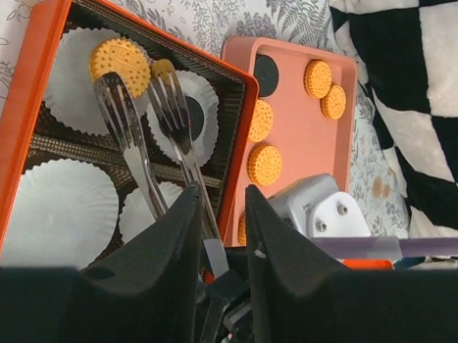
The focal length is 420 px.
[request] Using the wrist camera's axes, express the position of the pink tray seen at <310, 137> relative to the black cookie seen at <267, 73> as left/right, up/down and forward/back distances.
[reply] Right by 6.5 centimetres, then down by 7.0 centimetres, then forward by 9.5 centimetres
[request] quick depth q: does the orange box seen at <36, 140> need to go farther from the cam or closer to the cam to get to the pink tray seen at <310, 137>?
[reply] Farther
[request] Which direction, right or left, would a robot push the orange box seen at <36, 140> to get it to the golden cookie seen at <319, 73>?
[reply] Right
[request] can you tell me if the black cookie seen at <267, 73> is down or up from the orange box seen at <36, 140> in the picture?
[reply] Up
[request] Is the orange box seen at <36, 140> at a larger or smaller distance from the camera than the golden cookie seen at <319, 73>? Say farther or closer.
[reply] Closer
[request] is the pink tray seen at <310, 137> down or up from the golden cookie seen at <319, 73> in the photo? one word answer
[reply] Down
